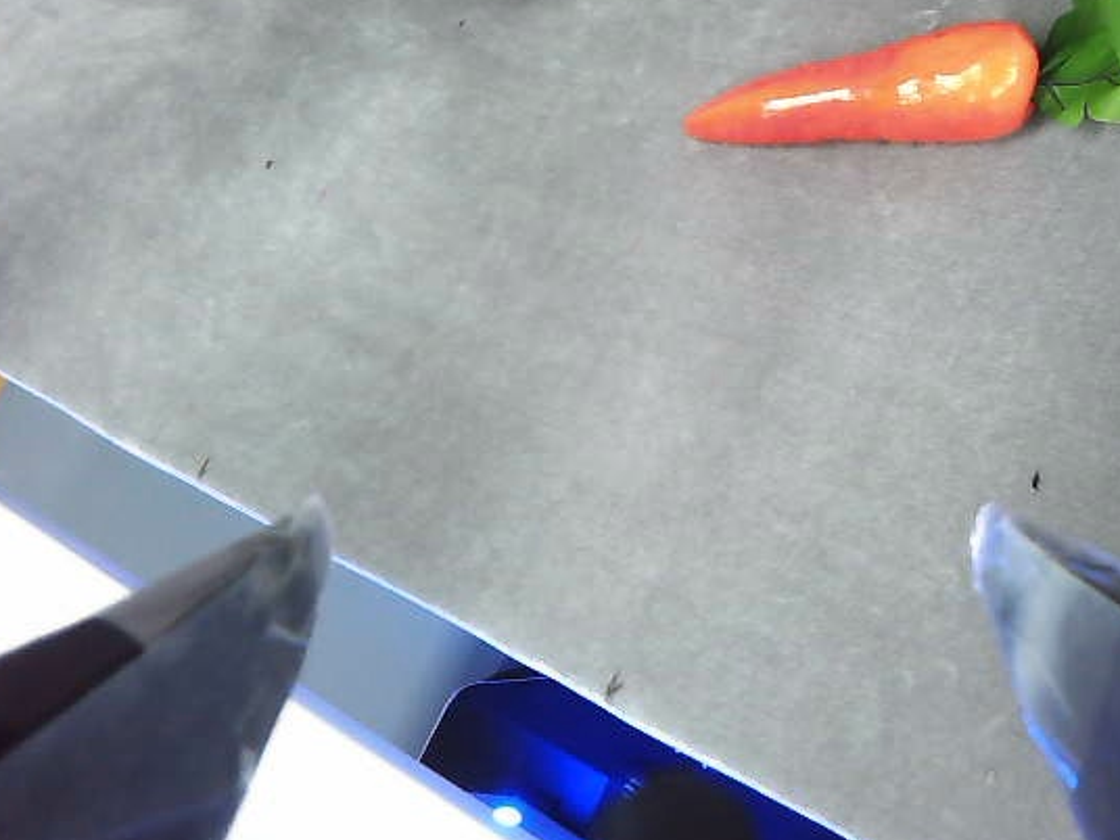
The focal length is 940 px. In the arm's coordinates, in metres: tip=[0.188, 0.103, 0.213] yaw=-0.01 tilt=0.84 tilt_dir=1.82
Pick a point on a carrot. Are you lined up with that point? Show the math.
Carrot: pixel (874, 86)
Where the gripper would land if lowered vertically: (823, 683)
Offset right in the image ≈ 0.037 m
Offset up in the image ≈ 0.210 m
Image right, in the arm's axes = (cos(yaw), sin(yaw)) = (cos(-0.01), sin(-0.01)) = (1.000, -0.010)
Image up, in the arm's axes = (-sin(yaw), cos(yaw)) = (0.010, 1.000)
Move = offset right × image right + offset up × image up = 0.037 × (1.000, -0.010) + 0.210 × (0.010, 1.000) = (0.039, 0.210) m
Target = tip + move = (0.188, 0.103) + (0.039, 0.210) = (0.227, 0.313) m
Distance to move = √(0.039² + 0.210²) = 0.214 m
Lined up (within 0.02 m)? 0.214 ≥ 0.02, so no
